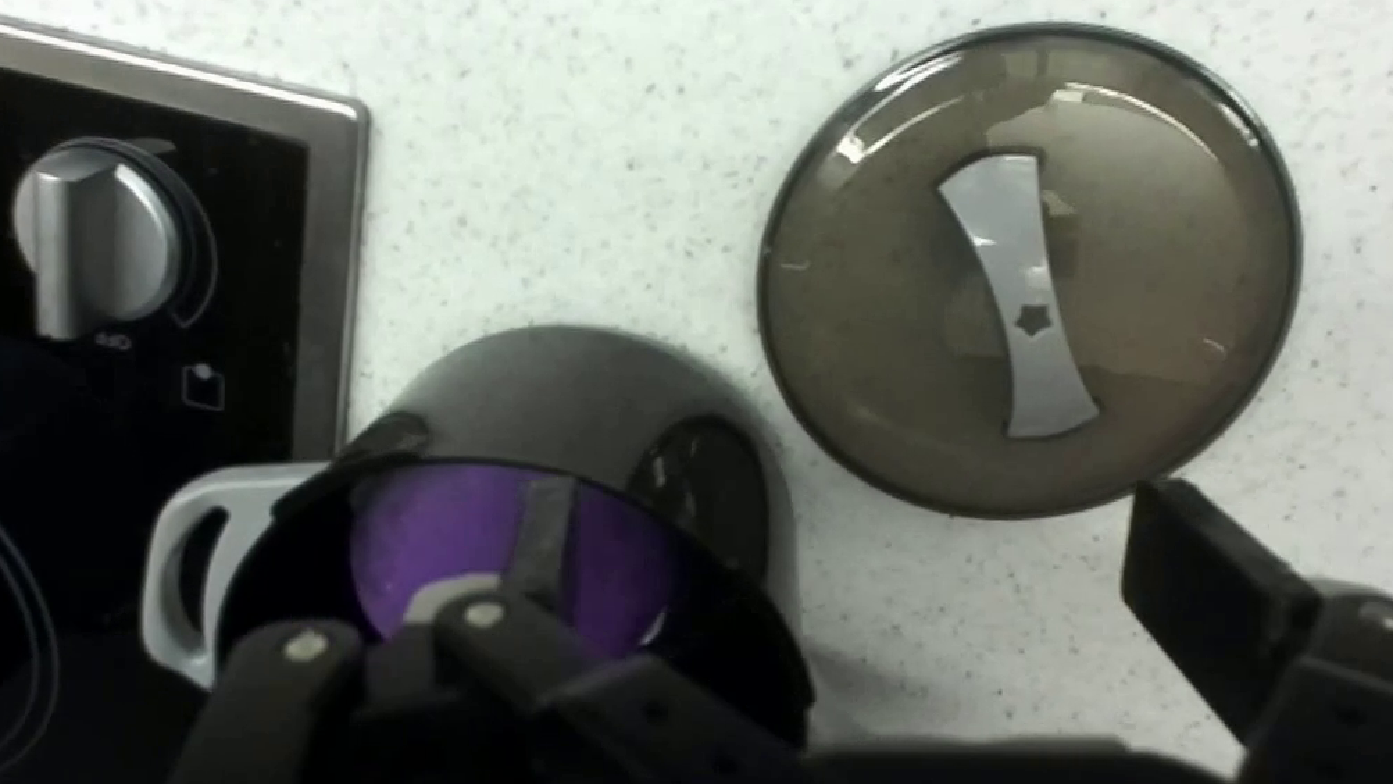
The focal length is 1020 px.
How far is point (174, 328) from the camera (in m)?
0.255
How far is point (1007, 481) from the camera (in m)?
0.237
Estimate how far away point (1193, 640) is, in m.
0.139
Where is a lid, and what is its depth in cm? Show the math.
Pixel: (1032, 256)
Edges: (760, 271), (1297, 271)
Size in pixels = 1297 - 760 = 537 px
Physical size ≈ 11.1 cm
Depth = focal length · physical size / size in pixels = 1020 · 11.1 / 537 = 21.1 cm
